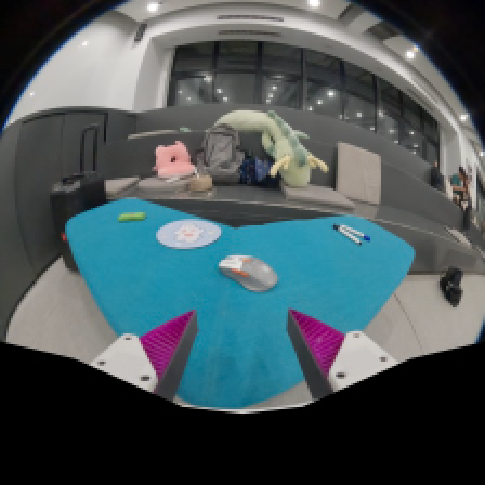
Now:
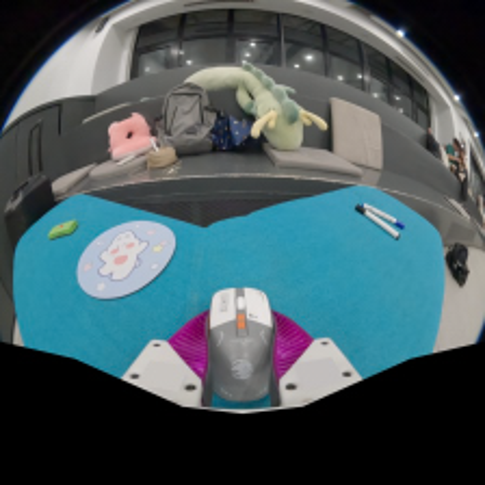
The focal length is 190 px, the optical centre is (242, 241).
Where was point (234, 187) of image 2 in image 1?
[255, 211]
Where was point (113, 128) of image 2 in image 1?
[160, 151]
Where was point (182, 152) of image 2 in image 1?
[217, 181]
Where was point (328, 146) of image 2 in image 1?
[332, 184]
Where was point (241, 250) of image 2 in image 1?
[256, 238]
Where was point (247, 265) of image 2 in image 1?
[259, 243]
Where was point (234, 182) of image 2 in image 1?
[255, 208]
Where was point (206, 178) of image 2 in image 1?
[236, 203]
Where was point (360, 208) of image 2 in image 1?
[336, 226]
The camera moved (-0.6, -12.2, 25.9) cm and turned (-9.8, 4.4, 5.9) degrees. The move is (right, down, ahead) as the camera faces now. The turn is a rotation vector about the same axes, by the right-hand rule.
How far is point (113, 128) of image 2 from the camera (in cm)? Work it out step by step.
Match in image 1: (160, 151)
Lens distortion: too large to triangulate
Estimated depth ≈ 76.4 cm
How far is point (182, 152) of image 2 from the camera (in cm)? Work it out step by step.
Match in image 1: (217, 181)
Lens distortion: too large to triangulate
Estimated depth ≈ 88.5 cm
